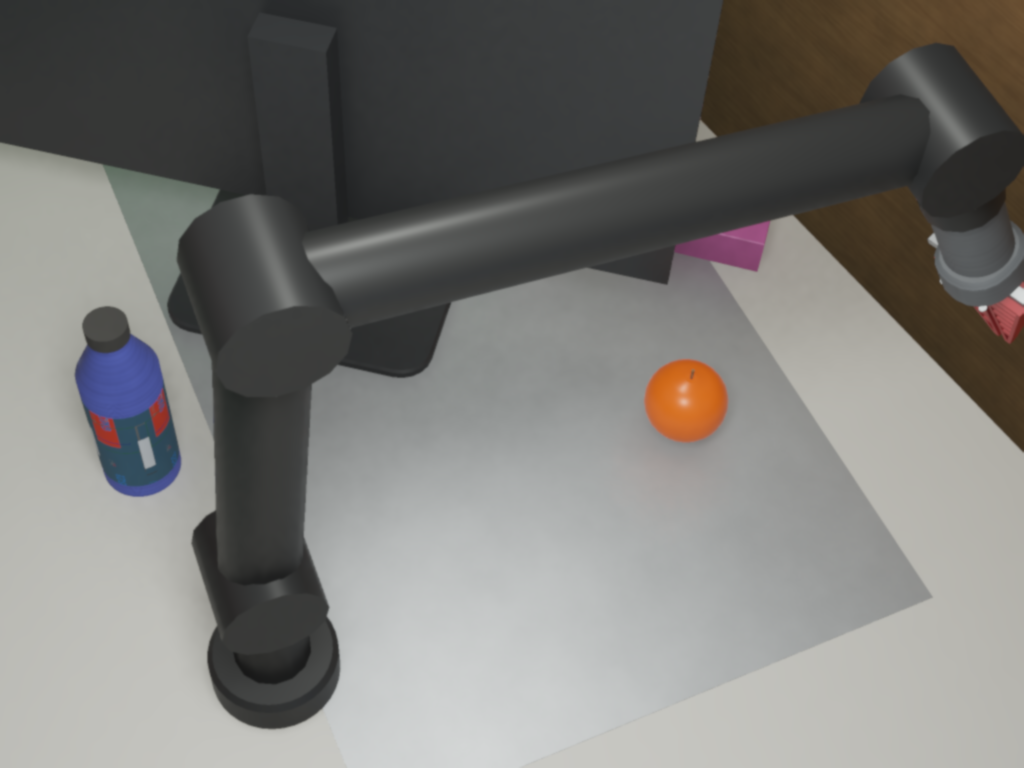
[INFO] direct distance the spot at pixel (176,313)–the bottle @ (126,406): 19.5 centimeters
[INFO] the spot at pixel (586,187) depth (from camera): 81.7 centimeters
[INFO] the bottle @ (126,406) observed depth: 109.0 centimeters
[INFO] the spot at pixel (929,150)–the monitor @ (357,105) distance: 43.3 centimeters
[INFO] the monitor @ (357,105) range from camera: 113.7 centimeters
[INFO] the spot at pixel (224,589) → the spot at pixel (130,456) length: 21.7 centimeters
